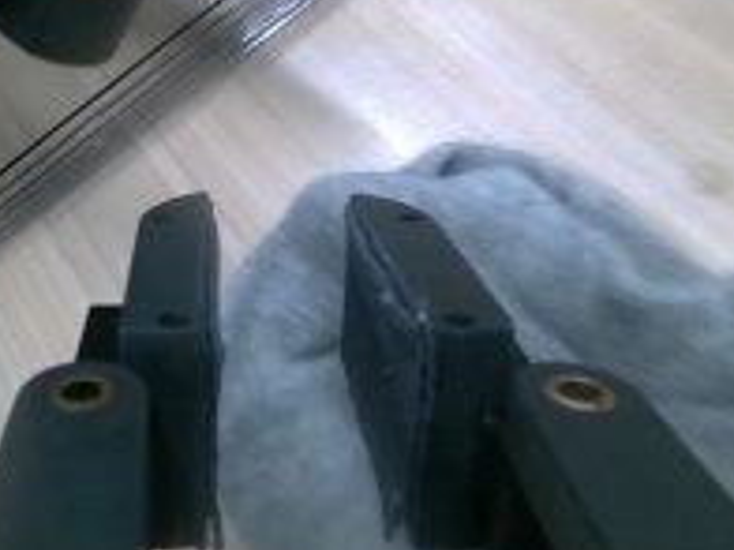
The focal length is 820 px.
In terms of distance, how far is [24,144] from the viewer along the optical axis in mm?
167

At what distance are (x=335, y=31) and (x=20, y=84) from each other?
0.07m

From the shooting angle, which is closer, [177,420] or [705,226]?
[177,420]

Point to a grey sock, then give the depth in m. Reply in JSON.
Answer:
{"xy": [705, 364], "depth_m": 0.107}

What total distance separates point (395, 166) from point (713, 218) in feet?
0.16

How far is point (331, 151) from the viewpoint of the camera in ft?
0.50

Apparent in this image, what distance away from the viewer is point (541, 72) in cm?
15.2

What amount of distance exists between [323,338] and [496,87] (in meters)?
0.07

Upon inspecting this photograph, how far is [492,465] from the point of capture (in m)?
0.08

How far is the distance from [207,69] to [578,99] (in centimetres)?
7.3

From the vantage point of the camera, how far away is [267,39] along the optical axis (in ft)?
0.55

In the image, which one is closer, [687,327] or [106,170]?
[687,327]

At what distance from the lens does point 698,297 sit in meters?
0.11

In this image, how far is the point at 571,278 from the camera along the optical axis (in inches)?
4.43

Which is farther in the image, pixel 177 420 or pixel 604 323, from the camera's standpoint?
pixel 604 323

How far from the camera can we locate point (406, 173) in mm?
138

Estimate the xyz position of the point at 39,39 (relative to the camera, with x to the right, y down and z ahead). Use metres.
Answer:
(-0.052, -0.038, 0.120)

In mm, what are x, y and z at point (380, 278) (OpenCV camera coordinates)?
(1, 0, 87)
